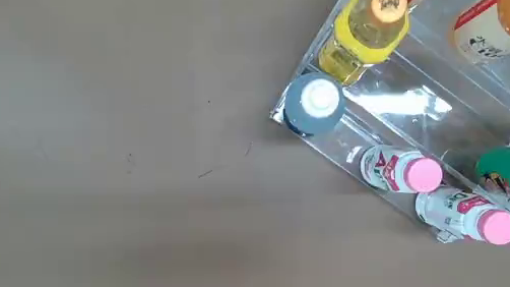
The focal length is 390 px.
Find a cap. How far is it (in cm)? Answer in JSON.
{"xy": [496, 225], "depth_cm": 44.6}
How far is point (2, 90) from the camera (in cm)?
63.0
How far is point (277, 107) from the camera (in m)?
0.628
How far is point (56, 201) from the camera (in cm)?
65.3
